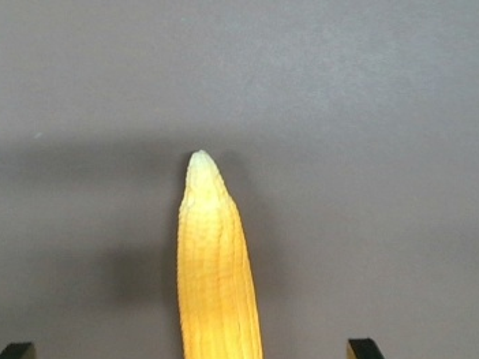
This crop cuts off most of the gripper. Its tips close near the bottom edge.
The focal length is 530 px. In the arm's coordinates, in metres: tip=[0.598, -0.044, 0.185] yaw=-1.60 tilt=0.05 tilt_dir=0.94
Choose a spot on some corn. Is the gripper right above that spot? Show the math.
Corn: at (214, 276)
Going straight down, the gripper lands at: (216, 241)
Gap right in the picture ≈ -0.001 m
Gap up in the picture ≈ -0.020 m
Picture right, in the arm's axes = (cos(yaw), sin(yaw)) = (cos(-1.60), sin(-1.60)) = (-0.029, -1.000)
Picture up, in the arm's axes = (-sin(yaw), cos(yaw)) = (1.000, -0.029)
Move = gap right × picture right + gap up × picture up = -0.001 × (-0.029, -1.000) + (-0.020) × (1.000, -0.029) = (-0.020, 0.002) m
Goal = tip + move = (0.598, -0.044) + (-0.020, 0.002) = (0.578, -0.042) m
Length of the move = √((-0.020)² + 0.002²) = 0.02010 m
Lined up (within 0.02 m)? 0.02010 ≥ 0.02, so no
